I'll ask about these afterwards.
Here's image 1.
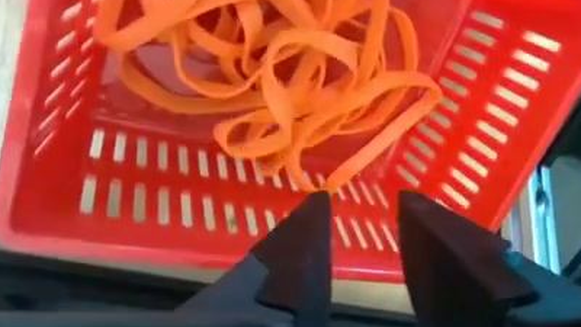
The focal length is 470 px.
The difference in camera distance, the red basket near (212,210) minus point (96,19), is 2.2 cm.
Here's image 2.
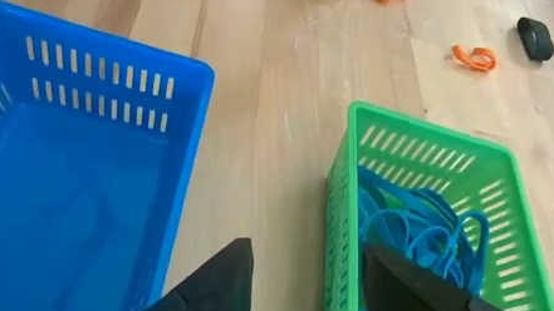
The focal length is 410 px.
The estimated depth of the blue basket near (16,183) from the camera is 20.2 cm.
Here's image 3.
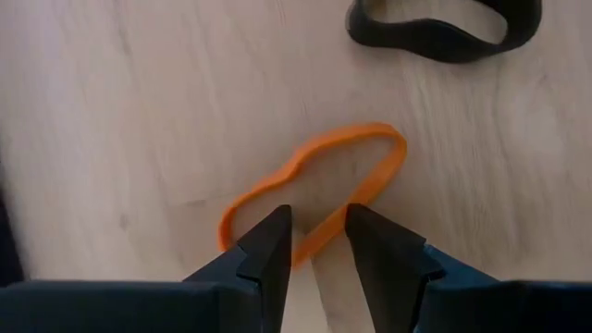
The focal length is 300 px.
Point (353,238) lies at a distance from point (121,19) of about 10.8 cm.
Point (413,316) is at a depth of 6.6 cm.
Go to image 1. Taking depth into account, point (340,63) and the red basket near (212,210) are 6.9 cm apart.
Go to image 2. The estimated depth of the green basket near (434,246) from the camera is 22.0 cm.
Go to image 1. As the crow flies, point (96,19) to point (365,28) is 8.6 cm.
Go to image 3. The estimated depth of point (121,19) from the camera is 10.1 cm.
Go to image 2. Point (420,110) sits 33.9 cm from the camera.
